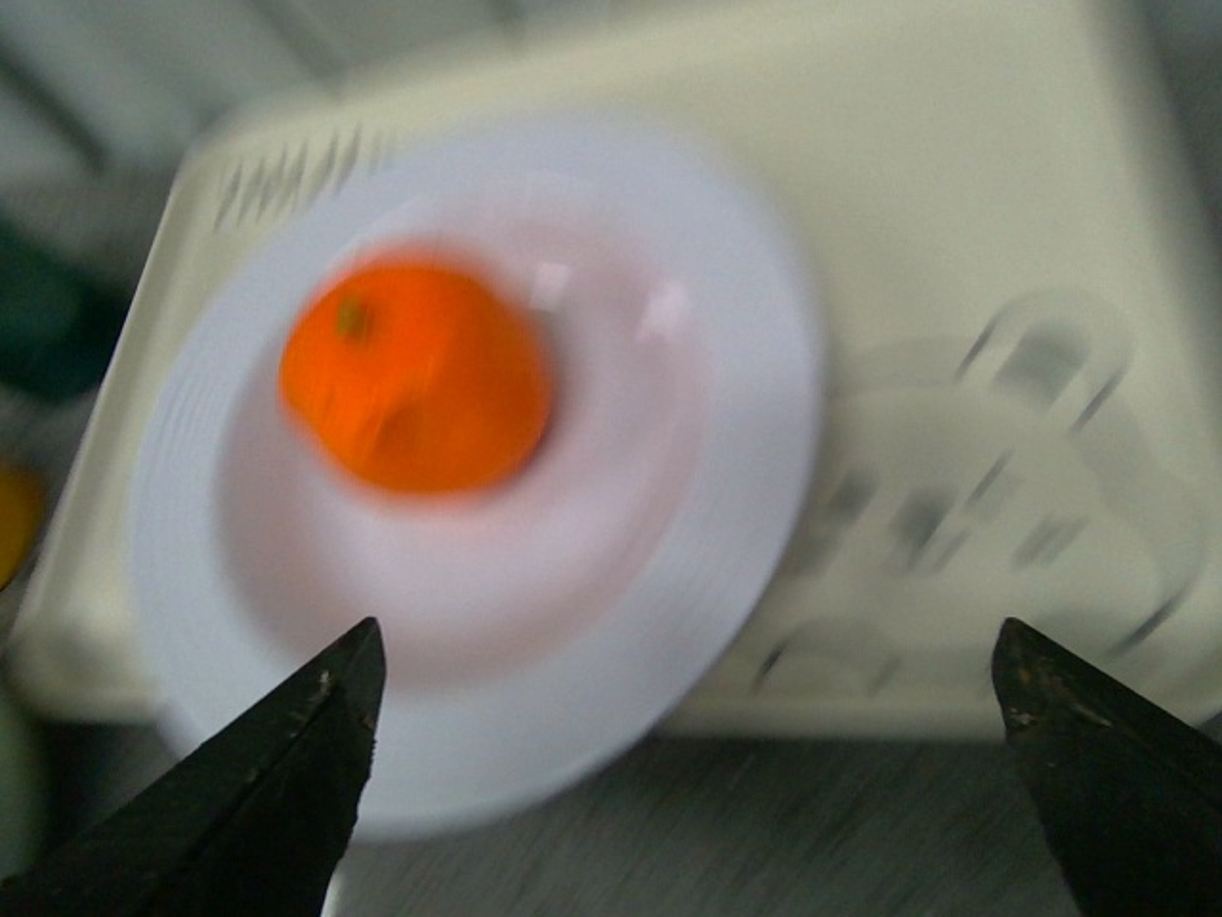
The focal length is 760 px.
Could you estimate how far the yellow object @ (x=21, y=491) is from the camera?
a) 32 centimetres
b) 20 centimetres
a
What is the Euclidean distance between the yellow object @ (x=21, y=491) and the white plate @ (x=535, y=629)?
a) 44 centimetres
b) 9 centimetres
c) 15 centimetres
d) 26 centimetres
d
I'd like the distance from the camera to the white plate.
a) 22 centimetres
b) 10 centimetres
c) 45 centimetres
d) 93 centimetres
a
